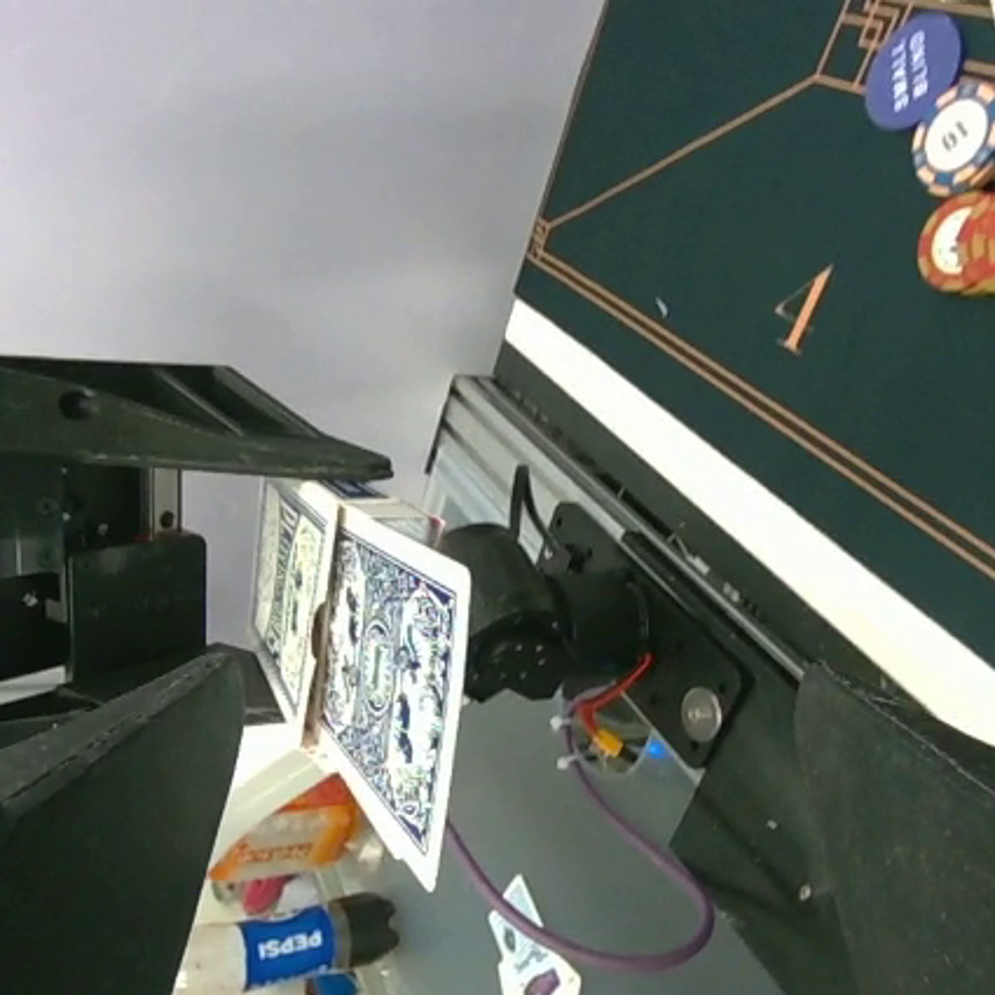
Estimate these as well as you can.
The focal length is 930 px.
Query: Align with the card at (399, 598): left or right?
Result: Left
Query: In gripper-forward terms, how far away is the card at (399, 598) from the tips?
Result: About 4cm
